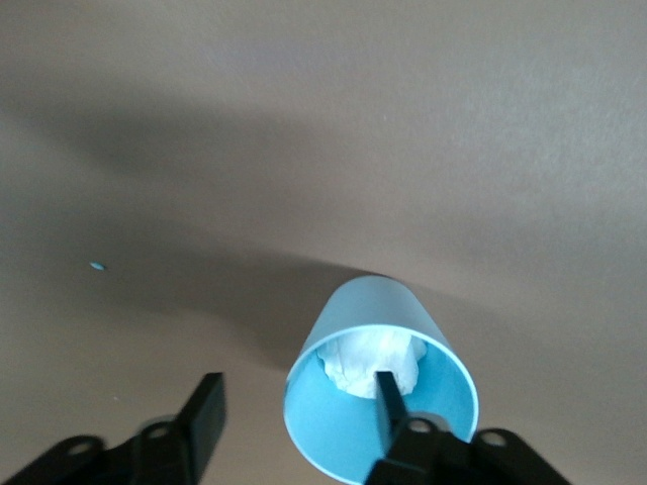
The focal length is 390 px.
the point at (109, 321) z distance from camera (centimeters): 24.8
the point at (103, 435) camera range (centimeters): 27.6
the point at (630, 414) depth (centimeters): 23.2
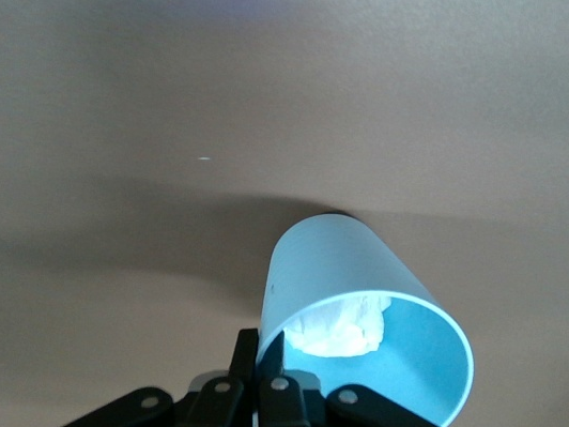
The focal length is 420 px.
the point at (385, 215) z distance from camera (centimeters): 20.4
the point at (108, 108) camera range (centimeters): 18.2
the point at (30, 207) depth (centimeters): 20.7
